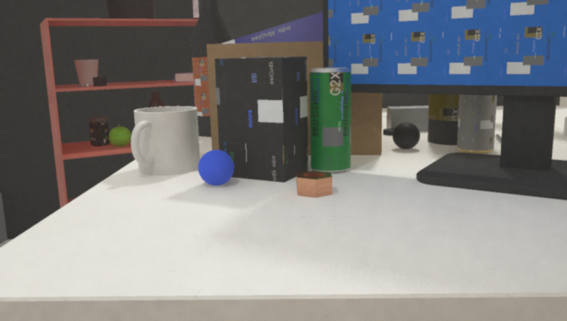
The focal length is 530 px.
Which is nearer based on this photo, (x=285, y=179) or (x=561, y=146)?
(x=285, y=179)

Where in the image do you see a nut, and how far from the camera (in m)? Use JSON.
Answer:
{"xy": [314, 184], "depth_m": 0.571}

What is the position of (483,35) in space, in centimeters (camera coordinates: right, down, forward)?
(23.8, -14.8, 63.0)

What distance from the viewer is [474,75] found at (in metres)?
0.644

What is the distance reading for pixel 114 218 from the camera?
51.9 centimetres

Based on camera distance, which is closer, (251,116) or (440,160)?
(251,116)

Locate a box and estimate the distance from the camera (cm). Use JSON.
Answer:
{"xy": [263, 116], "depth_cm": 64.0}

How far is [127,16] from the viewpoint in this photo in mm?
1822

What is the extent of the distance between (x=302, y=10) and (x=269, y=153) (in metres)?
0.850

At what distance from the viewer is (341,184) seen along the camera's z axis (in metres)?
0.627

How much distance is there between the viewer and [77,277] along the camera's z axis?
38.0 cm

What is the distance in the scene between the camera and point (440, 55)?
66.1 centimetres

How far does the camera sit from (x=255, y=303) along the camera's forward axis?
13.61 inches

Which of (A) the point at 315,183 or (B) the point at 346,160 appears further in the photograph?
(B) the point at 346,160

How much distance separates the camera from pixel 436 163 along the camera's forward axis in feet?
2.248

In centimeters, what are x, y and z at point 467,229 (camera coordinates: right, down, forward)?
(16.0, 6.0, 46.4)

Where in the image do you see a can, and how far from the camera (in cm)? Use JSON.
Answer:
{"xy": [330, 119], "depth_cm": 66.7}

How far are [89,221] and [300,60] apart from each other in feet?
1.033

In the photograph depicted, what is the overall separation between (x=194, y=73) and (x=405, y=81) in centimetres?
46.1

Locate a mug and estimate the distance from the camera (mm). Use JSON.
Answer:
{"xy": [166, 140], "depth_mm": 690}

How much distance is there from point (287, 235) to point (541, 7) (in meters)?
0.393
